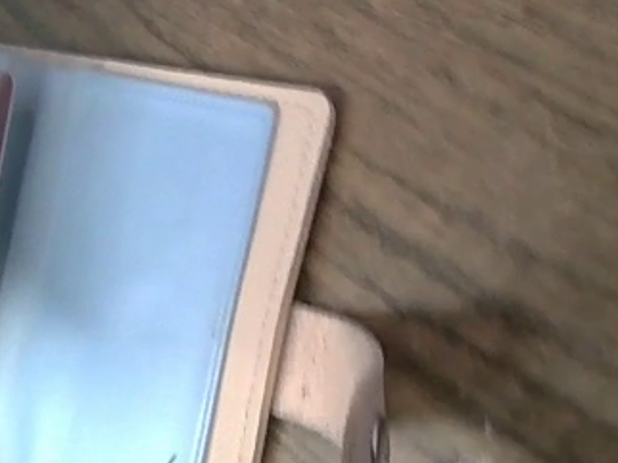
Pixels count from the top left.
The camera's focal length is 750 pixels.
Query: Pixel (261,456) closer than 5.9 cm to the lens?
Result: No.
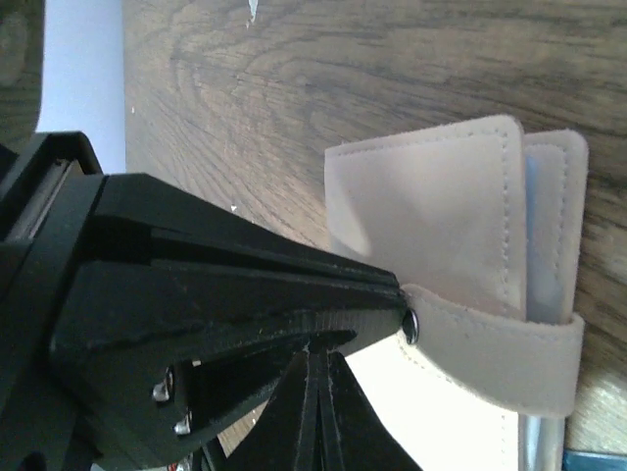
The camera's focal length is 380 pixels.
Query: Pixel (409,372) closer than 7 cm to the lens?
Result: No.
